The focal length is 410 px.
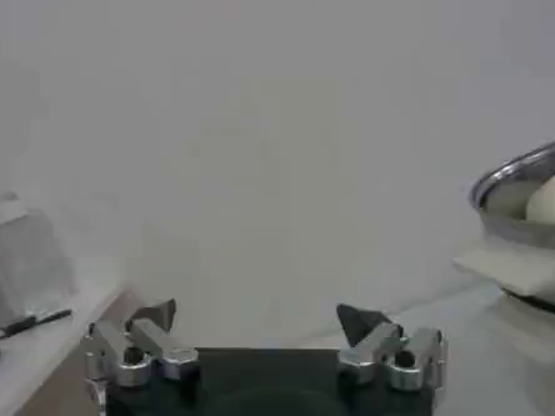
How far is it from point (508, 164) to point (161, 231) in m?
0.486

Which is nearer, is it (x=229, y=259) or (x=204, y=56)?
(x=204, y=56)

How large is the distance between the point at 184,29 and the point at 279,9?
5.61 inches

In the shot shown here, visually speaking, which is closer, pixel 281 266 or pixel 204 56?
pixel 204 56

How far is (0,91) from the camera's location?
61.5 centimetres

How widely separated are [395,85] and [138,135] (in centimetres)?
39.7

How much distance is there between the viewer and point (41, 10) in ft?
1.944

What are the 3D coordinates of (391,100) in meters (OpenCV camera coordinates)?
(0.167, -0.159, 0.628)

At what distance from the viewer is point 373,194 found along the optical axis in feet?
2.155

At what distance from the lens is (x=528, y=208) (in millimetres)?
459

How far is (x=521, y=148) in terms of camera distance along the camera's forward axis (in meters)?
0.647

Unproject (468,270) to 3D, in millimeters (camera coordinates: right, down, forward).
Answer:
(151, 50, 344)

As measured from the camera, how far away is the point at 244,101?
62.4 cm

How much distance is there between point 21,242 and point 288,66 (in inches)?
20.03

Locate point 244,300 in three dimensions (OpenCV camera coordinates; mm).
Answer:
(-57, 155, 691)

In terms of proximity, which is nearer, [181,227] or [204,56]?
[204,56]

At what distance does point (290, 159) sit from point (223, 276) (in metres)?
0.223

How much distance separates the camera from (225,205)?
25.85 inches

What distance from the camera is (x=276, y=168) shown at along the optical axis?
64.6cm

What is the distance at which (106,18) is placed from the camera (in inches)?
23.48

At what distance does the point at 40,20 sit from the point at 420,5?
0.563 m
